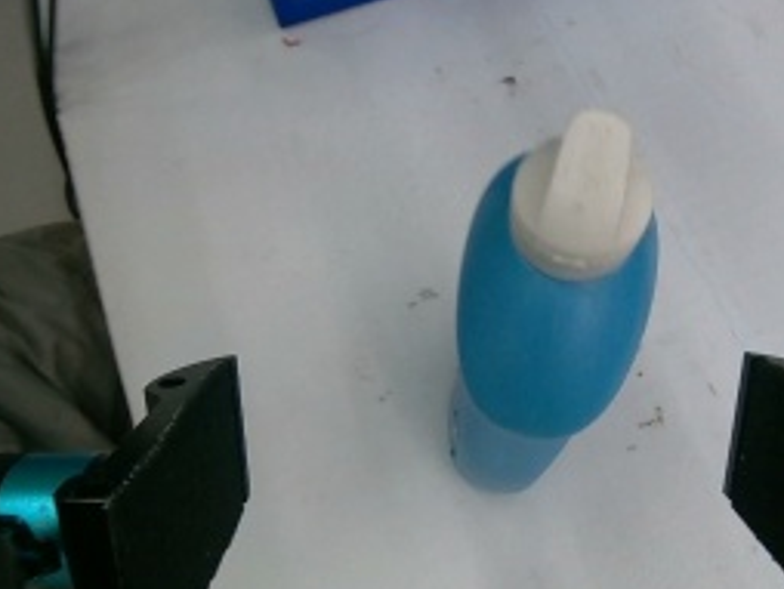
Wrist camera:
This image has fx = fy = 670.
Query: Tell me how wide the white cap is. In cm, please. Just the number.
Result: 3.3
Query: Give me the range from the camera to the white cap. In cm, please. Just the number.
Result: 15.3
